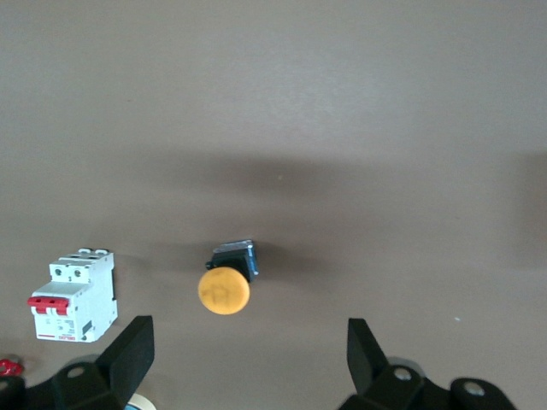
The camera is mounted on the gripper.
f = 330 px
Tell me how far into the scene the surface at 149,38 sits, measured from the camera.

It's 28.6 centimeters away.

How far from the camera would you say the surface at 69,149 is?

The surface at 69,149 sits about 30.9 centimeters away.

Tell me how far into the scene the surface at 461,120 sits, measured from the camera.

About 29.1 centimeters.

